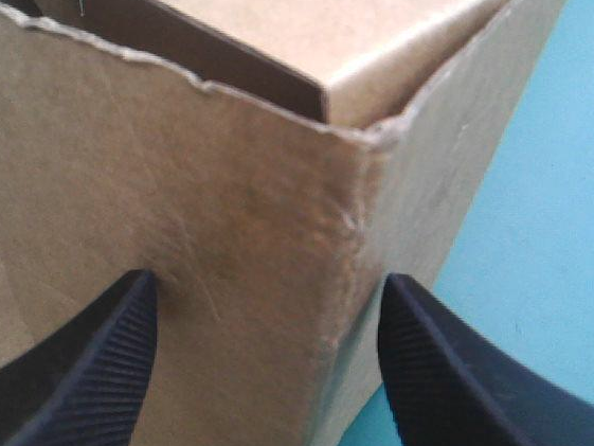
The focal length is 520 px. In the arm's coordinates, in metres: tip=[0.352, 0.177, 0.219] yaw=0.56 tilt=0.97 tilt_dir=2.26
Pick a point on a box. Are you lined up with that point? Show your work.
Box: at (265, 124)
Where the gripper would land, going straight down: (268, 309)
Offset right in the image ~ 0.008 m
Offset up in the image ~ 0.009 m
Image right, in the arm's axes = (cos(yaw), sin(yaw)) = (cos(0.56), sin(0.56)) = (0.847, 0.531)
Image up, in the arm's axes = (-sin(yaw), cos(yaw)) = (-0.531, 0.847)
Move = offset right * image right + offset up * image up = 0.008 * (0.847, 0.531) + 0.009 * (-0.531, 0.847) = (0.002, 0.012) m
Target = tip + move = (0.352, 0.177) + (0.002, 0.012) = (0.354, 0.189) m
Length of the move = sqrt(0.002**2 + 0.012**2) = 0.012 m
Lined up (within 0.02 m)? 0.012 < 0.02, so yes
